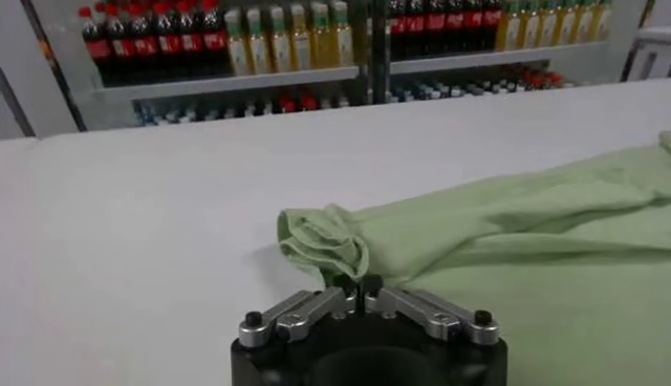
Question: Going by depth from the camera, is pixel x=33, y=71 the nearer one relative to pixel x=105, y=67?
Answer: no

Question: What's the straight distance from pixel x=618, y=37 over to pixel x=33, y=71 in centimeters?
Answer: 251.4 centimetres

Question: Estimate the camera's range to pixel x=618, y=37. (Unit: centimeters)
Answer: 131.1 centimetres

